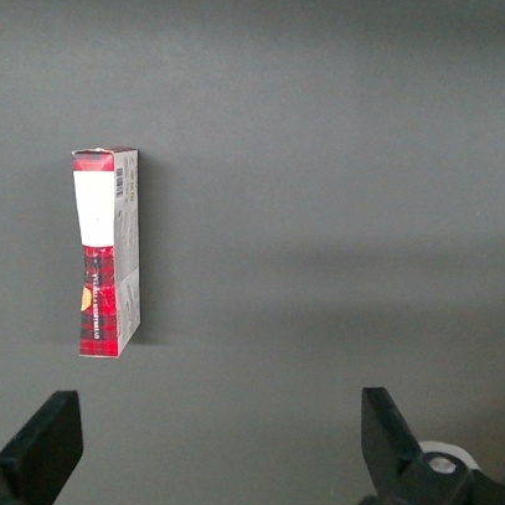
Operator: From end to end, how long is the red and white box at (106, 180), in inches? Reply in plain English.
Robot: In real life, the red and white box at (106, 180) is about 8 in long.
